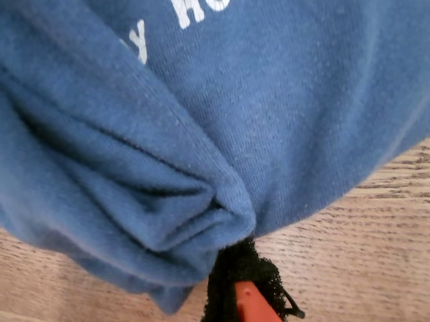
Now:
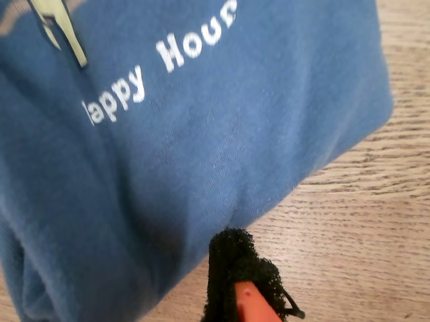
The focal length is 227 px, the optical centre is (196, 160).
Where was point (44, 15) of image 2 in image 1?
out of view
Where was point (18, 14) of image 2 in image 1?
out of view
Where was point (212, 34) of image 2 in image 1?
out of view
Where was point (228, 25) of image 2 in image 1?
out of view
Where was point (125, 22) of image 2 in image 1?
out of view
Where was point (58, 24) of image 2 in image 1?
out of view
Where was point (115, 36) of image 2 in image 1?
out of view
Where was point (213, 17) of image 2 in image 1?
out of view
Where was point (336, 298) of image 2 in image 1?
out of view
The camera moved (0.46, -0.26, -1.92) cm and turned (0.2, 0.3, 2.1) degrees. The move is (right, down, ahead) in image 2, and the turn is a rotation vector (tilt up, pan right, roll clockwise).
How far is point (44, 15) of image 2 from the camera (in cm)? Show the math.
Same point in image 1: out of view, so can't triangulate
Depth by eye ≈ 9.8 cm
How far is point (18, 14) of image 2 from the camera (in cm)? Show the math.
Same point in image 1: out of view, so can't triangulate
Depth by eye ≈ 10.2 cm
